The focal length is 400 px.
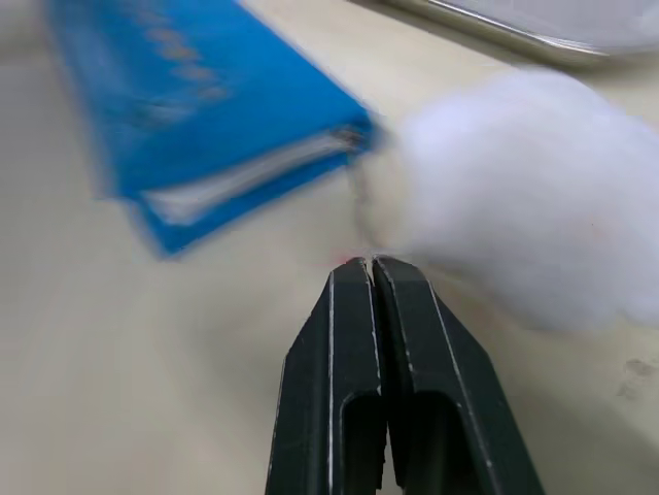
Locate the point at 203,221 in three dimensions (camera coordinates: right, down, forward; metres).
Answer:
(-0.041, -0.008, 0.133)

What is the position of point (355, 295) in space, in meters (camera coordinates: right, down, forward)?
(0.005, 0.009, 0.073)

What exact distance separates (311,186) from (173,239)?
5.2cm

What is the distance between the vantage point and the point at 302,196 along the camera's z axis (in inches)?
5.76

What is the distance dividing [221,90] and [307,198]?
5.0cm

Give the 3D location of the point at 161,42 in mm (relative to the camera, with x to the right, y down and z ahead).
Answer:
(-70, -84, 166)

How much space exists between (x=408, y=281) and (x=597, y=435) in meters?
0.064

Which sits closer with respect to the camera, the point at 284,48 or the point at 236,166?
the point at 236,166

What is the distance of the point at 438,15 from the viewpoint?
21.2 cm

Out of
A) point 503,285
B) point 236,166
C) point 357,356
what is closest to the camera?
point 357,356

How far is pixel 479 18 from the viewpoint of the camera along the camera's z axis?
193 mm

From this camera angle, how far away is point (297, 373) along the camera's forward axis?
0.061m

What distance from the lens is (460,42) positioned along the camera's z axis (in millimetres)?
200

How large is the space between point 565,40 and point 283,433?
188 mm

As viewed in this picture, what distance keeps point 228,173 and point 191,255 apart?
31 millimetres

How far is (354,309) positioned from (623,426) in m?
0.077

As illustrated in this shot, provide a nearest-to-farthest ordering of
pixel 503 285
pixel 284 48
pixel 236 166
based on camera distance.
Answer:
pixel 503 285 < pixel 236 166 < pixel 284 48

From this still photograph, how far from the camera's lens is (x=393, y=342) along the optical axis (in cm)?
6.5

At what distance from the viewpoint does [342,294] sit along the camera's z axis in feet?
0.240

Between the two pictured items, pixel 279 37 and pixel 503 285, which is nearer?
pixel 503 285

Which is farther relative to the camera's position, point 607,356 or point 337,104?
point 337,104

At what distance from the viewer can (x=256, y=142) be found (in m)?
0.129

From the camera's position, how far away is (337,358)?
0.198 ft
